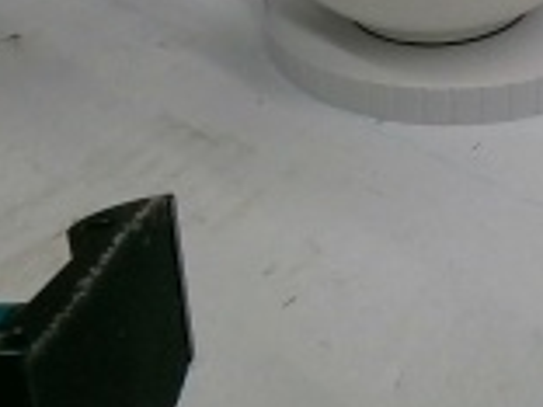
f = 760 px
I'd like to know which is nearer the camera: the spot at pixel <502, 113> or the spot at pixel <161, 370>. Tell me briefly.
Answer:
That's the spot at pixel <161, 370>.
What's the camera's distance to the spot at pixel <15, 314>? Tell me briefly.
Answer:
3.4 in or so.
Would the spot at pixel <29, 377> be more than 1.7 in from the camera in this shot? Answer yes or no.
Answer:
Yes
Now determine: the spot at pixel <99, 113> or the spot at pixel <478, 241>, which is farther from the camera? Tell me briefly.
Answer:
The spot at pixel <99, 113> is the more distant one.
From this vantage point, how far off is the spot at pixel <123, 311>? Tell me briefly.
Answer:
About 3.7 in.
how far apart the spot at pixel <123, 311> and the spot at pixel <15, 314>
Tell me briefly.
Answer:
About 0.5 in apart.
